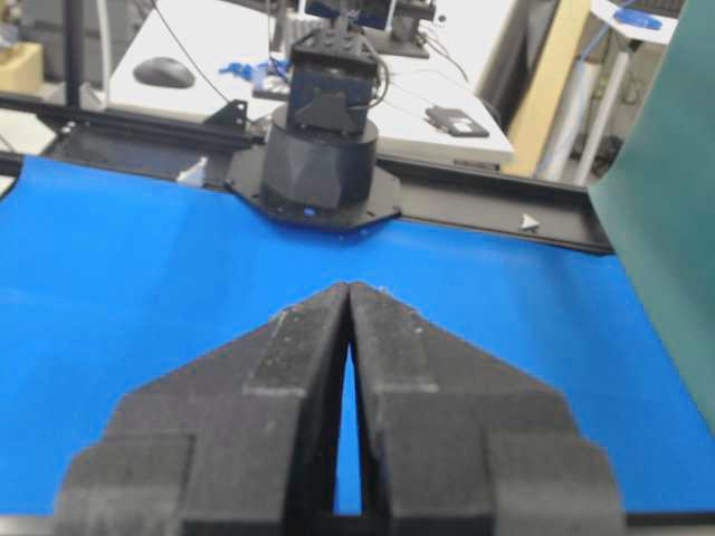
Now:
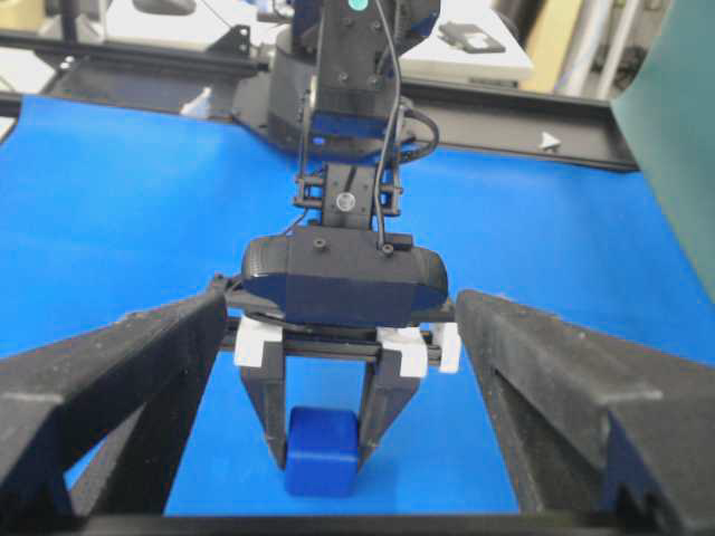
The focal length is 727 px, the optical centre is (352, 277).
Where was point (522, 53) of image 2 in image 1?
[504, 138]
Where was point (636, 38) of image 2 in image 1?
[613, 128]
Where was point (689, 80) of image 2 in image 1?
[661, 172]
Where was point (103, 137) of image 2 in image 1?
[100, 200]
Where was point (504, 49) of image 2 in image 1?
[487, 134]
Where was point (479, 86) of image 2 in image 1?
[463, 168]
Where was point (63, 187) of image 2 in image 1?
[59, 245]
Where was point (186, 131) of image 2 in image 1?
[182, 197]
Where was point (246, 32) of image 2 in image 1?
[243, 107]
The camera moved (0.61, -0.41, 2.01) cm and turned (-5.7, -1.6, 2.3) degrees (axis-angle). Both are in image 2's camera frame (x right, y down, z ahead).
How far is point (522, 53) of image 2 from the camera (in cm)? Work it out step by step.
In image 1: (504, 138)
Lens distortion: small
Corrected for the turn = (504, 138) rotated by (5.7, 1.6, -2.3) degrees = (522, 54)
Parallax in y = 54 - 53 = 1 px, too small to triangulate
Estimated depth ~ 119.5 cm
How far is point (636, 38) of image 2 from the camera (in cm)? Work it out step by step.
In image 1: (613, 128)
Lens distortion: small
Corrected for the turn = (613, 128) rotated by (5.7, 1.6, -2.3) degrees = (636, 37)
Parallax in y = 37 - 38 = -1 px, too small to triangulate
Estimated depth ~ 302.7 cm
